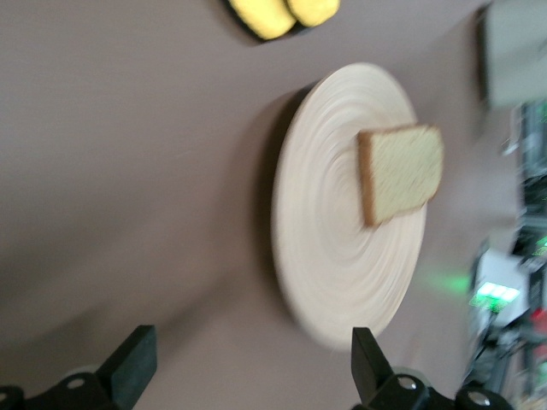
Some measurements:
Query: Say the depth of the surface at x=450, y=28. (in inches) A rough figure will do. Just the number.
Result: 24
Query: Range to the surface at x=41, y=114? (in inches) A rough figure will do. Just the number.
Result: 7
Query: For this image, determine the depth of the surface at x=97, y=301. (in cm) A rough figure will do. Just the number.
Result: 20
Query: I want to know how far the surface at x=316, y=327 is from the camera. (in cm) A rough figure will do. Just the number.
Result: 31
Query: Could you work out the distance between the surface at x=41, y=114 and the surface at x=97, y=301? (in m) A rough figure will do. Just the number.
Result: 0.11
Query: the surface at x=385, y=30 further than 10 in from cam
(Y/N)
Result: Y
